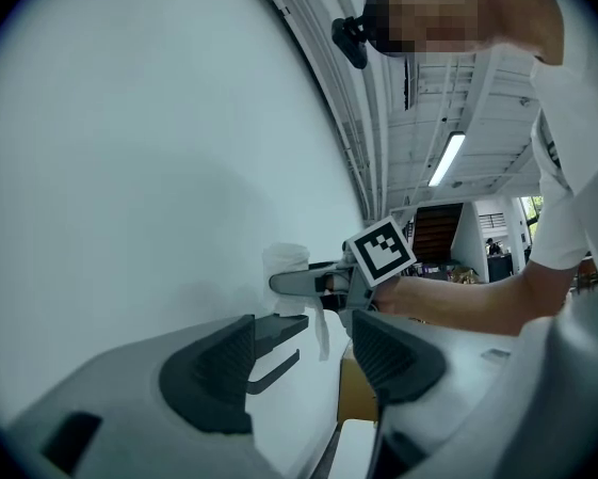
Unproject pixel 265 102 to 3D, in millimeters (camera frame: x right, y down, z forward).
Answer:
(-94, -388, 371)

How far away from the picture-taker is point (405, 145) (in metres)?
1.801

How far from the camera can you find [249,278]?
0.286 m

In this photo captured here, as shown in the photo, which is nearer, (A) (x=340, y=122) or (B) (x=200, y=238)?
(B) (x=200, y=238)

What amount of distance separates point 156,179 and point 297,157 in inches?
18.94

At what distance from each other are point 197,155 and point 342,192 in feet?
4.099

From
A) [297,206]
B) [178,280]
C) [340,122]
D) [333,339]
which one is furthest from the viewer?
[340,122]

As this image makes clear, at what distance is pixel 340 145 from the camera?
161.6cm

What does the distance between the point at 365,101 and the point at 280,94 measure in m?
1.104

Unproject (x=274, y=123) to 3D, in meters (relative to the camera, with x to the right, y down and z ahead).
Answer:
(-0.072, -0.341, 0.409)

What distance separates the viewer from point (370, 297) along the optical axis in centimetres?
18.1

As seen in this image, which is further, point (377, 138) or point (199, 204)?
point (377, 138)

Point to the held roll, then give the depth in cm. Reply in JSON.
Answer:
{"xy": [288, 259], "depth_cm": 24.2}

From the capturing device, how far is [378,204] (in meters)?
3.048

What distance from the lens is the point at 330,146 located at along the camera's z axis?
1.130 m

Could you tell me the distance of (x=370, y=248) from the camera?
179mm

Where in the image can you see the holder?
[281, 329]

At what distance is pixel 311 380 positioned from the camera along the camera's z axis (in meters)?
0.469

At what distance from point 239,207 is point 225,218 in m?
0.040
